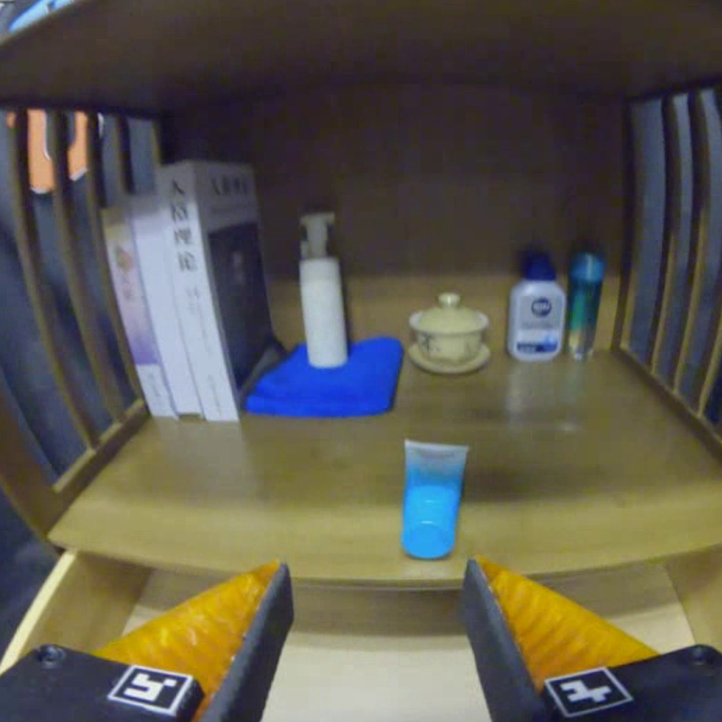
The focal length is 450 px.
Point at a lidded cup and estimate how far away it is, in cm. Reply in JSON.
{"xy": [448, 333], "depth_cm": 44.3}
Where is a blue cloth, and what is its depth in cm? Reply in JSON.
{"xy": [327, 383], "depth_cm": 43.4}
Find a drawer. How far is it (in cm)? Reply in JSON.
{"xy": [376, 707], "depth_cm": 24.0}
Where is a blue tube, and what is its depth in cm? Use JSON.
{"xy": [432, 500], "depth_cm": 25.5}
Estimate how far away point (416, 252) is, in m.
0.480
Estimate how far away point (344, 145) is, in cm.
42.0
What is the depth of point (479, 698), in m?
0.240
